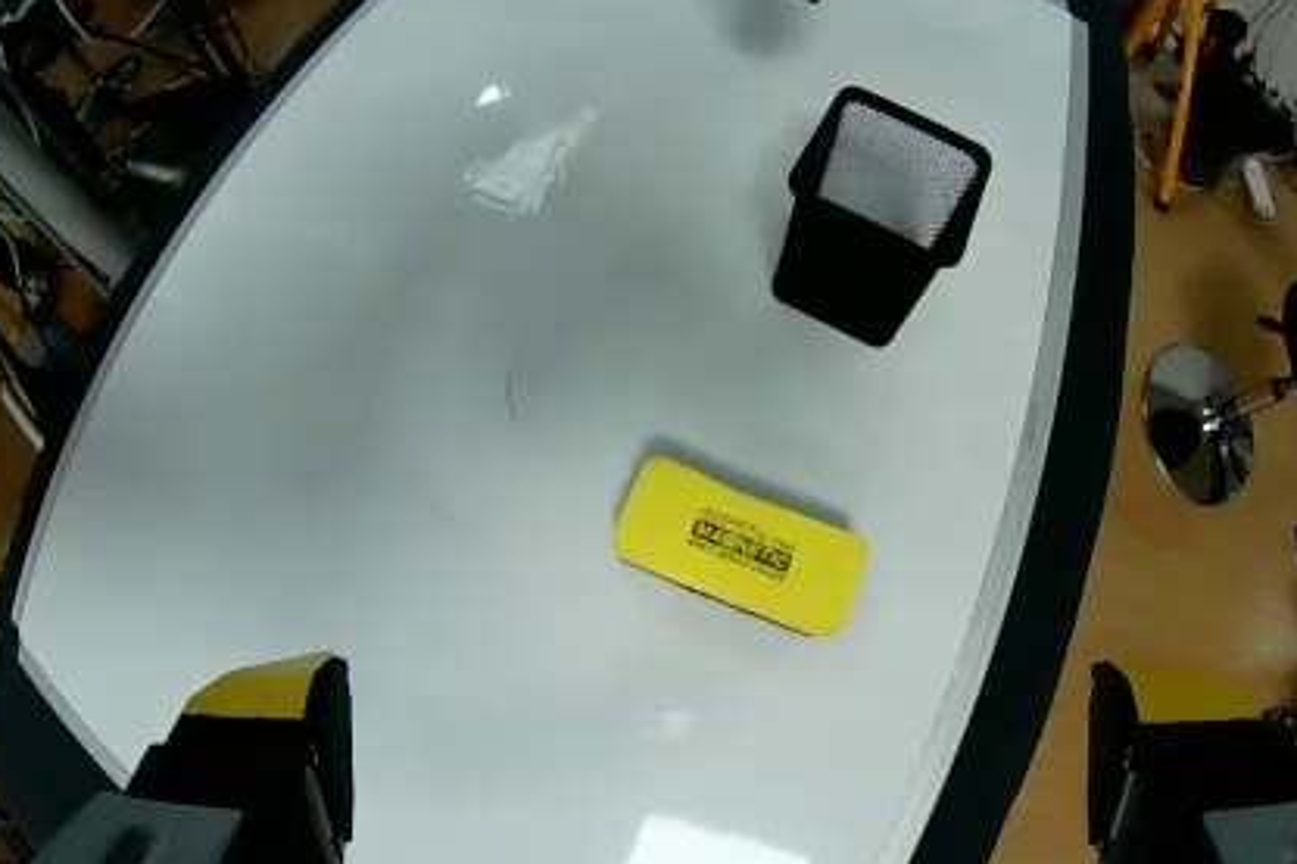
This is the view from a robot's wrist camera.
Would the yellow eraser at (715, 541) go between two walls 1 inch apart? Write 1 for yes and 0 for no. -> 0
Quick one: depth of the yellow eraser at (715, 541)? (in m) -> 0.281 meters
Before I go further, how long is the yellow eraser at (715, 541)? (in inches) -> 4.2 inches
